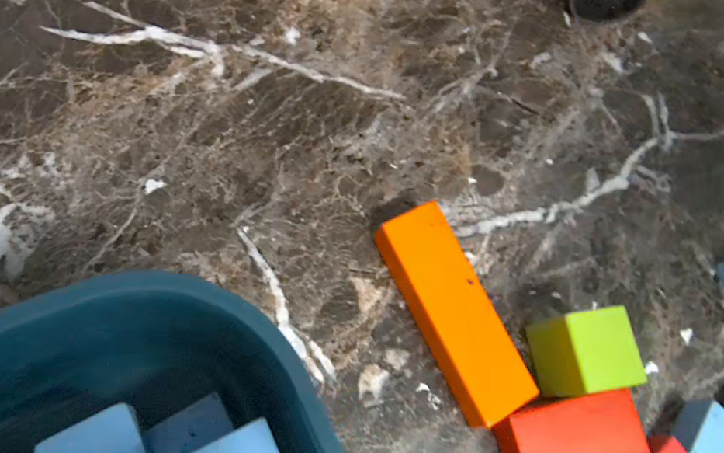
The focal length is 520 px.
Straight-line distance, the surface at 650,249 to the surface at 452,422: 14.0 cm.
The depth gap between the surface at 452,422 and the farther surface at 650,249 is 6.2 cm.
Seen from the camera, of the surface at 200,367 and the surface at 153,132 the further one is the surface at 153,132.
